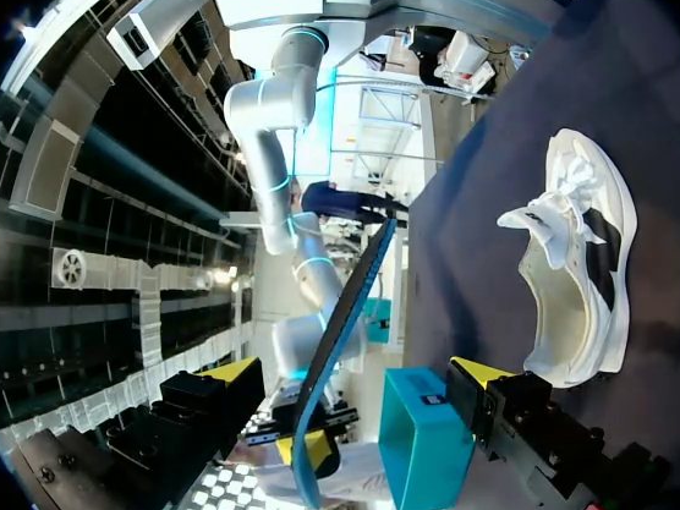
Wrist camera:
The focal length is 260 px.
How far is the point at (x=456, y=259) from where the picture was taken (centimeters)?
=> Approximately 61.2cm
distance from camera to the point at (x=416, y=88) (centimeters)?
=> Approximately 278.7cm
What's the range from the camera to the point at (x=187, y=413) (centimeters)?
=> Approximately 5.8cm
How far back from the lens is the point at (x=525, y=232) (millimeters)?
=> Approximately 341mm
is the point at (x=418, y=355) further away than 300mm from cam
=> Yes
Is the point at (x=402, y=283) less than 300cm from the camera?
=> Yes
